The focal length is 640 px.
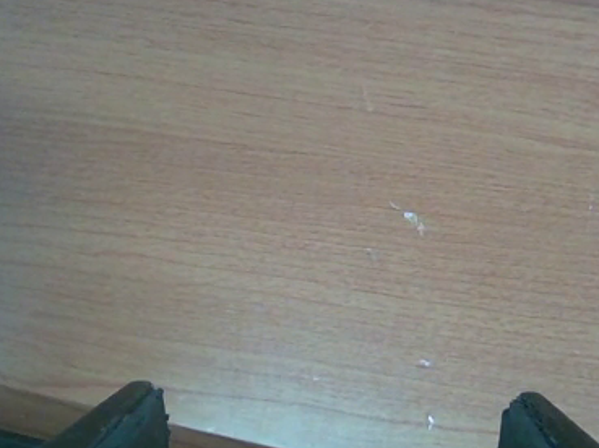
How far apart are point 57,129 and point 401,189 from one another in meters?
0.123

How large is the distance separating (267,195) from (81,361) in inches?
3.62

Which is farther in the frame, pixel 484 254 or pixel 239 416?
pixel 239 416

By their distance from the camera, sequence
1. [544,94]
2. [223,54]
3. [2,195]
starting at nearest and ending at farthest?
[544,94] → [223,54] → [2,195]

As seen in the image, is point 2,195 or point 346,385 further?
point 2,195

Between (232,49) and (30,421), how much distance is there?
15.5 centimetres

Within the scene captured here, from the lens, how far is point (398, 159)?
199 mm

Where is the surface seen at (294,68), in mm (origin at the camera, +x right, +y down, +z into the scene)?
(-2, -50, 204)

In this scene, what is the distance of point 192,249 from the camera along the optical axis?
219mm

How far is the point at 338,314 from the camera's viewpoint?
8.22 inches

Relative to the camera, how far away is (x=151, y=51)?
21.6 centimetres

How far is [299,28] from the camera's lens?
20.3 centimetres

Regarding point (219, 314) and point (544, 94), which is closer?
point (544, 94)

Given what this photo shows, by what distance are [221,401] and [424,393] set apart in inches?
2.72

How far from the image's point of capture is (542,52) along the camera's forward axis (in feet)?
0.609

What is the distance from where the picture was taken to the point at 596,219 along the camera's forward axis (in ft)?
0.612

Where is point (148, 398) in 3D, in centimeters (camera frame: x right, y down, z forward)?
(-2.0, 2.3, 8.6)

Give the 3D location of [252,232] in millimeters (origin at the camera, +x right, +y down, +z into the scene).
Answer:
(-15, 3, 213)

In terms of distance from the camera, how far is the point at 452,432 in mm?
204

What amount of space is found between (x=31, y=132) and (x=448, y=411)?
0.566ft

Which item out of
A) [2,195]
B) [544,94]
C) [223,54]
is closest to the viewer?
[544,94]

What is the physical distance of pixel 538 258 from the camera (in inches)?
7.56

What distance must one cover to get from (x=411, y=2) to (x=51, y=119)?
131 millimetres
